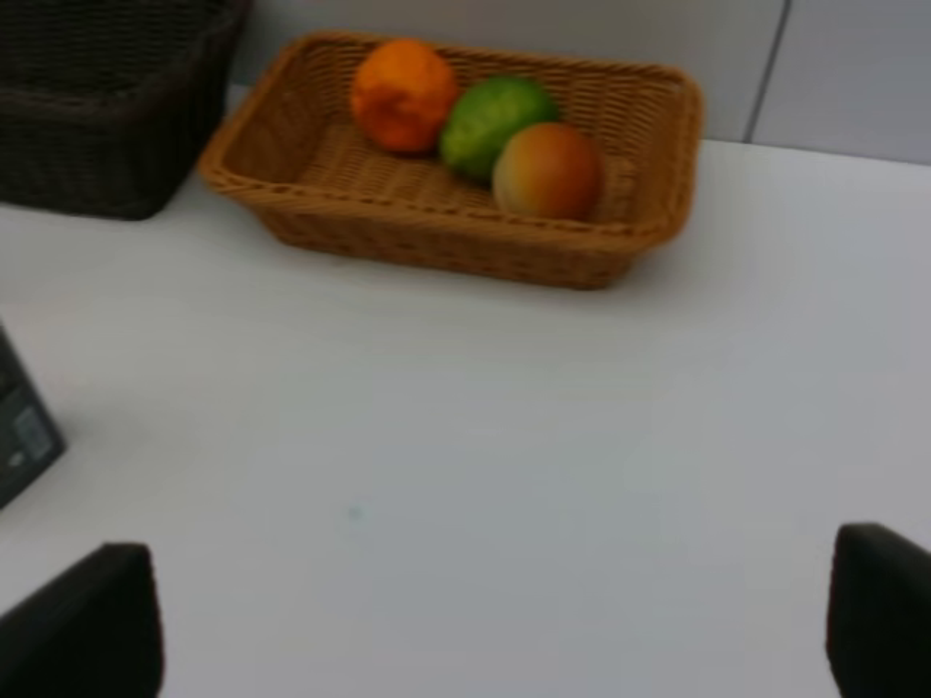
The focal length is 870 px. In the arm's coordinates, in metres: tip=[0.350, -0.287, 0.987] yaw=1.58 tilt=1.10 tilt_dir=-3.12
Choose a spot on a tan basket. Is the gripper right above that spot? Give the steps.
Tan basket: pixel (438, 234)
Where the gripper would land: below the picture
Offset right in the picture ≈ -0.025 m
Offset up in the picture ≈ 0.342 m
Picture right, in the arm's axes = (cos(yaw), sin(yaw)) = (cos(1.58), sin(1.58)) = (-0.009, 1.000)
Picture up, in the arm's axes = (-sin(yaw), cos(yaw)) = (-1.000, -0.009)
Move = offset right × picture right + offset up × picture up = -0.025 × (-0.009, 1.000) + 0.342 × (-1.000, -0.009) = (-0.342, -0.028) m
Target = tip + move = (0.350, -0.287) + (-0.342, -0.028) = (0.008, -0.315) m
Distance to move = √((-0.342)² + (-0.028)²) = 0.343 m
Lined up (within 0.02 m)? 0.343 ≥ 0.02, so no
